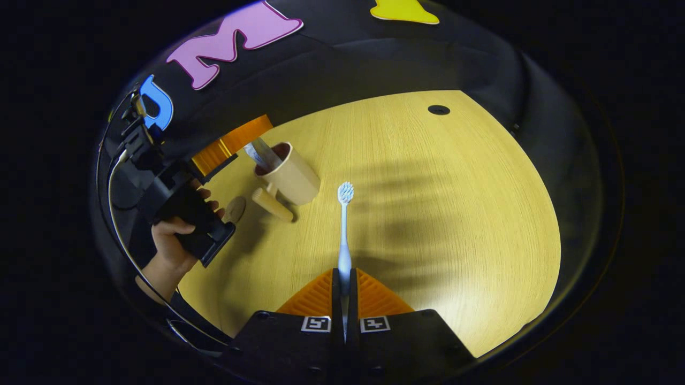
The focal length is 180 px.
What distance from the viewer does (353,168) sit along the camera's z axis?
0.31m

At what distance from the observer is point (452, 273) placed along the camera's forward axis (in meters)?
0.16

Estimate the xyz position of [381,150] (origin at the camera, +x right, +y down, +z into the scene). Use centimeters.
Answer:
(7.3, -9.9, 30.5)

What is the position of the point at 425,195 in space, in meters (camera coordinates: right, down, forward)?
(0.121, -0.003, 0.231)

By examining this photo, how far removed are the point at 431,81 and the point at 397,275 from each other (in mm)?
520

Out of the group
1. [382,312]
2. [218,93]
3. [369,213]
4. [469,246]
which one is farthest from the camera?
[218,93]

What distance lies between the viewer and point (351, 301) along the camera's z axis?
3.41 inches

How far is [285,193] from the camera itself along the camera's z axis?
26.8cm

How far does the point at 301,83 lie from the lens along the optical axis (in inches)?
13.79

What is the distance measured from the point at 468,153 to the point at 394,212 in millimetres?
186

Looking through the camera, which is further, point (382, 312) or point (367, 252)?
point (367, 252)

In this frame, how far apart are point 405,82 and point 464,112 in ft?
0.60

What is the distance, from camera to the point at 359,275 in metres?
0.12

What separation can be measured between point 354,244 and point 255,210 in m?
0.24

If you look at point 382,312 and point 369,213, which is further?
point 369,213

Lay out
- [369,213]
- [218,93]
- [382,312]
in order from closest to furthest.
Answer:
[382,312] < [369,213] < [218,93]

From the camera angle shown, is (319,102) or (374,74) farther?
(319,102)

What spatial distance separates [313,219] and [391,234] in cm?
12.9

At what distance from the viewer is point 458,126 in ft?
0.89

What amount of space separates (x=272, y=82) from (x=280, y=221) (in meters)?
0.40

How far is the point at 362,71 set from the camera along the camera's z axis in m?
0.32

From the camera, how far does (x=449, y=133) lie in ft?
0.89

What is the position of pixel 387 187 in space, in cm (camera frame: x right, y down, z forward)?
(6.9, -1.7, 26.0)
